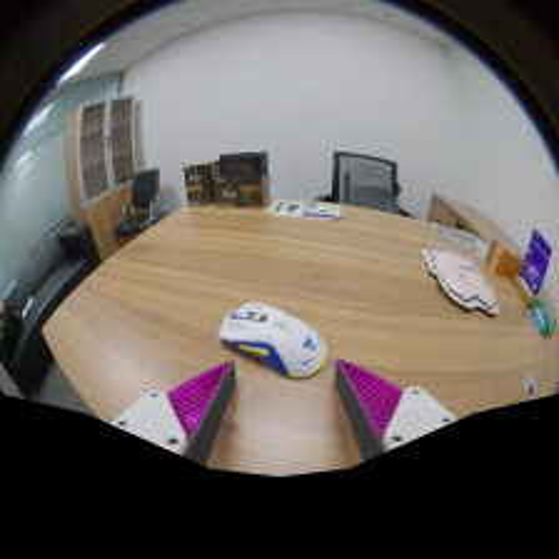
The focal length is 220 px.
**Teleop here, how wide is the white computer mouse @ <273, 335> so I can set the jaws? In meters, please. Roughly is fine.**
0.06 m

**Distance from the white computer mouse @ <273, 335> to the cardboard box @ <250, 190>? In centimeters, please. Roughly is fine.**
50 cm

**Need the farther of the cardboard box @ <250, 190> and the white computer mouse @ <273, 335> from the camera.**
the cardboard box

